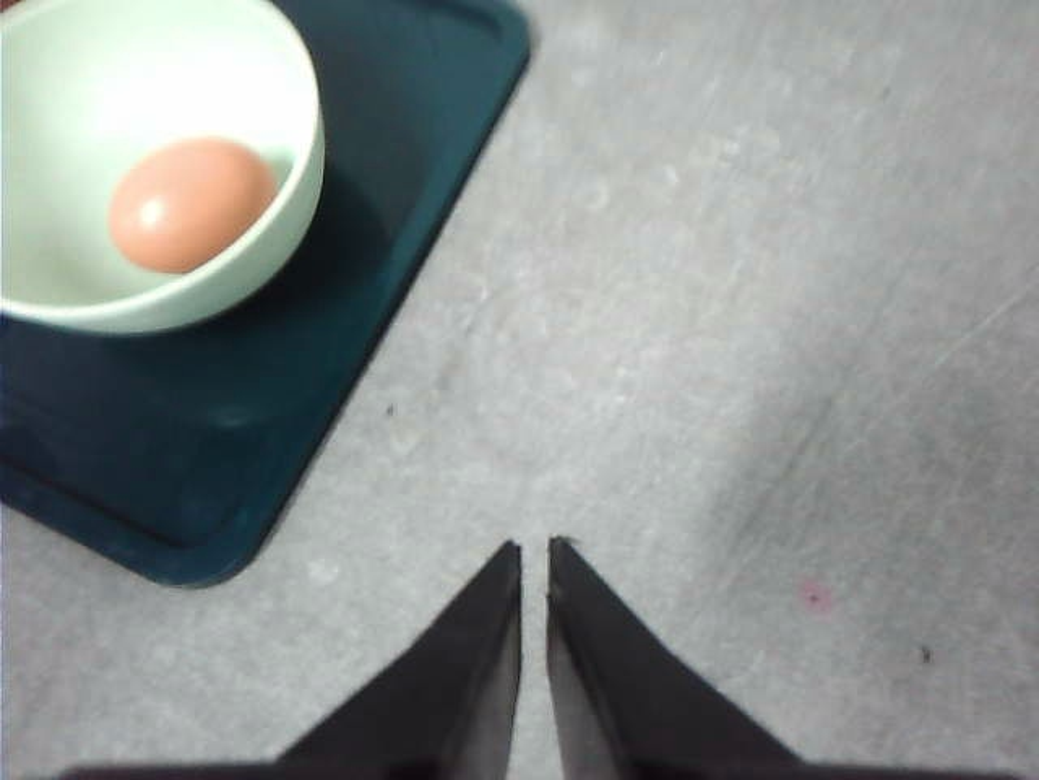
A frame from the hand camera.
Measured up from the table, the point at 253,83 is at 3.2 cm.
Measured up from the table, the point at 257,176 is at 3.4 cm.
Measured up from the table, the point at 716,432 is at 0.0 cm.
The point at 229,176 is 4.0 cm above the table.
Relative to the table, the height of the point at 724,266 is 0.0 cm.
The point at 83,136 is 2.8 cm above the table.
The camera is 25.5 cm above the table.
